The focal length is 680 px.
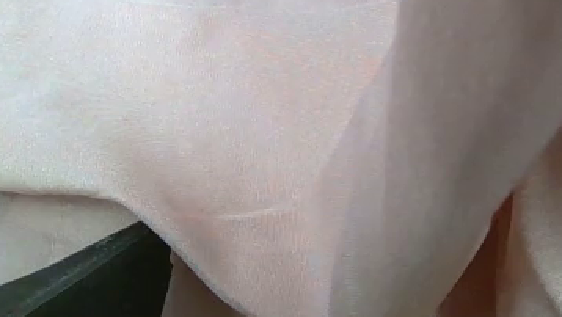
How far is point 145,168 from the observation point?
0.159 m

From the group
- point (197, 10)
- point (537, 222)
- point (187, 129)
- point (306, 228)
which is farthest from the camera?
point (197, 10)

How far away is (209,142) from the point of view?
0.515ft

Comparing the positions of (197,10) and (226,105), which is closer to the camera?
(226,105)

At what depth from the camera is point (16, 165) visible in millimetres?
170

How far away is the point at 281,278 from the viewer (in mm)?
131

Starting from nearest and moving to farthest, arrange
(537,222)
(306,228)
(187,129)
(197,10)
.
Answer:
1. (537,222)
2. (306,228)
3. (187,129)
4. (197,10)

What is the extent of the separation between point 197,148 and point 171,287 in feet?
0.109

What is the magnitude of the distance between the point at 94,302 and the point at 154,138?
53 millimetres

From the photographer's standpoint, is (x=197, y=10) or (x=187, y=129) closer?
(x=187, y=129)

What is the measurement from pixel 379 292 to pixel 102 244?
0.187 feet

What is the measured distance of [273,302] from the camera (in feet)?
0.423

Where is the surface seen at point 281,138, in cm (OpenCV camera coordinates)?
(0.1, -0.4, 15.0)

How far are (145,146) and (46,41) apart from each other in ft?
0.163

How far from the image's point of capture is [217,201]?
0.484ft

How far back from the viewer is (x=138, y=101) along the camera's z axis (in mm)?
171

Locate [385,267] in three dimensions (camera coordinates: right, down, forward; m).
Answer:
(0.016, 0.016, 0.099)

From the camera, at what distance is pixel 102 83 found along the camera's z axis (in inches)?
7.02

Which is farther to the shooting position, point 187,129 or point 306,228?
point 187,129

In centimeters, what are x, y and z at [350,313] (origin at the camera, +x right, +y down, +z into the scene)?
(1.2, 2.5, 11.1)

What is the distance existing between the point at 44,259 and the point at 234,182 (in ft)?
0.184

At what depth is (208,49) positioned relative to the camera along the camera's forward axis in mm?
176

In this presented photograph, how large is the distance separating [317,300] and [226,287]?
0.022m
